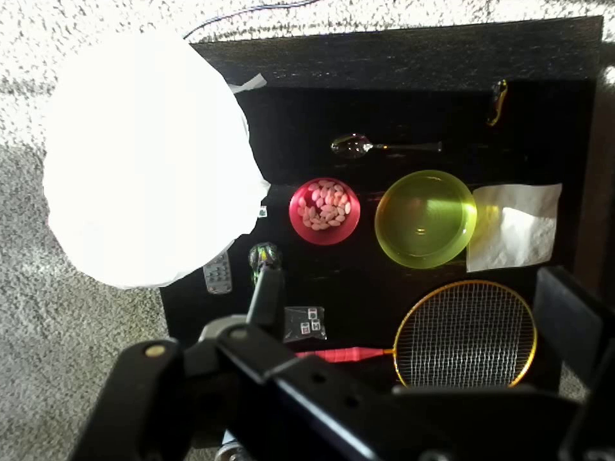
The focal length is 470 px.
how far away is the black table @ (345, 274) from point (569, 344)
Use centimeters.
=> 75.5cm
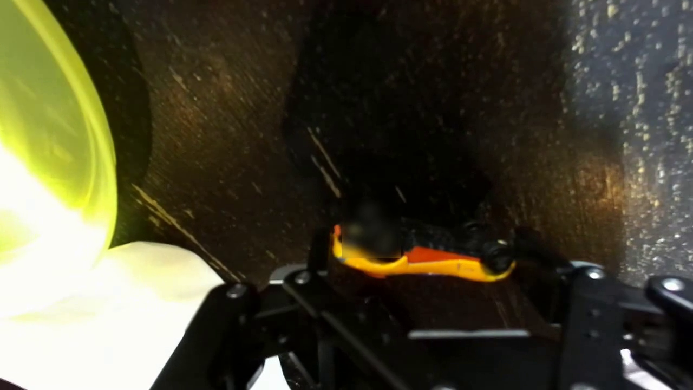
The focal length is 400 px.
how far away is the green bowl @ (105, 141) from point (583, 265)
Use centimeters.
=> 16.4cm
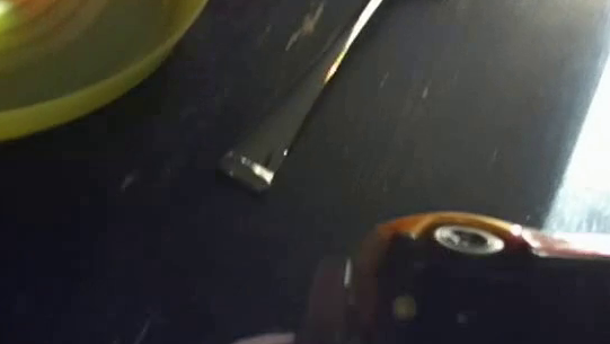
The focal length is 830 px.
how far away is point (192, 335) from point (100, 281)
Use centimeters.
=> 3.0cm
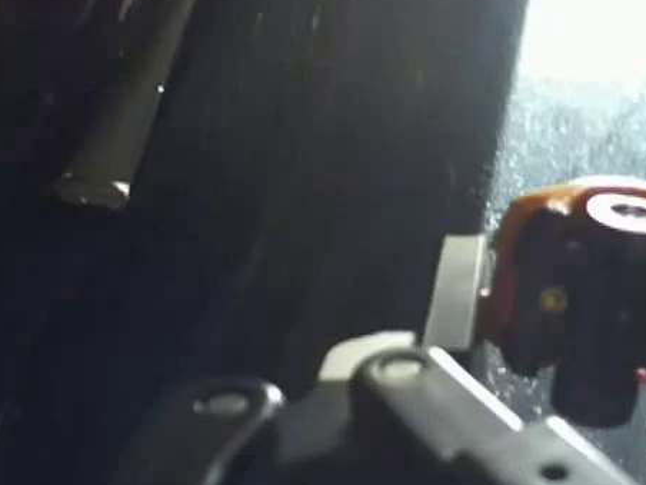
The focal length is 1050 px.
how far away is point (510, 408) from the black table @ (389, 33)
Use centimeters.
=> 12.3cm
